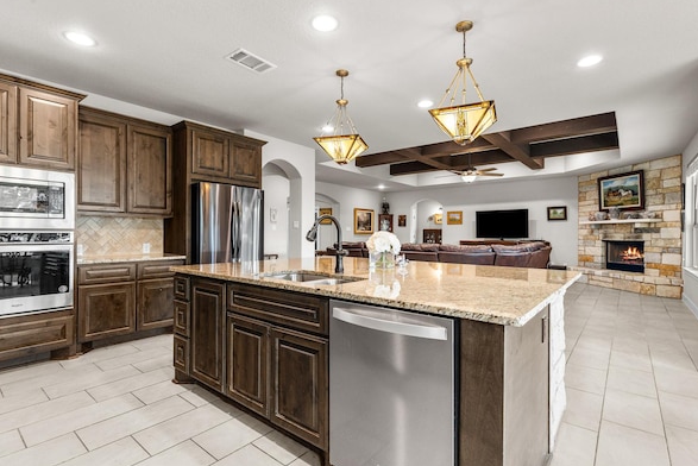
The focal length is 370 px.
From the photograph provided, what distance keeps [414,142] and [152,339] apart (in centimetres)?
461

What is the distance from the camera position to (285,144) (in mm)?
5804

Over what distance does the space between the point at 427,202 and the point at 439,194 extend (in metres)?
2.60

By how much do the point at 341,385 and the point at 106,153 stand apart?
140 inches

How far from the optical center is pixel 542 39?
112 inches

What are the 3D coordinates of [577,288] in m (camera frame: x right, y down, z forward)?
(4.66, 1.13, 7.61)

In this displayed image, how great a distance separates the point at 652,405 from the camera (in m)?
2.45

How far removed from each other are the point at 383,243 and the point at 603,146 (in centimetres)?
593

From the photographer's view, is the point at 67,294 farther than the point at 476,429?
Yes

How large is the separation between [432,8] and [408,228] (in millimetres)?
9638

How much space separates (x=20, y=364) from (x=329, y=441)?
306 centimetres

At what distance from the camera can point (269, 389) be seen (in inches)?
76.3

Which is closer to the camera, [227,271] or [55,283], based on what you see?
[227,271]

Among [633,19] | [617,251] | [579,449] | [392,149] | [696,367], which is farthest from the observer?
[617,251]

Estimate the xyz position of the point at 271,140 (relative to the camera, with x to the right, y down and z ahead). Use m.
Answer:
(-1.17, -1.39, 5.58)

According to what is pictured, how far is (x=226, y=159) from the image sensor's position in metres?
4.51

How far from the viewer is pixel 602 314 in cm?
513

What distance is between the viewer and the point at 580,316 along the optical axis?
498 centimetres

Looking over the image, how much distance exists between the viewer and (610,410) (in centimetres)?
239

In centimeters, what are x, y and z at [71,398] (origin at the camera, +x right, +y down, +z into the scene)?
(-189, 113, 247)

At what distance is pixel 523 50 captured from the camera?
3009mm

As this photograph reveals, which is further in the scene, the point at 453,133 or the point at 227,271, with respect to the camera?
the point at 453,133

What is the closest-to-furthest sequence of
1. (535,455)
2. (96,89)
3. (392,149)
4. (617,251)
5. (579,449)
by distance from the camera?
(535,455), (579,449), (96,89), (392,149), (617,251)
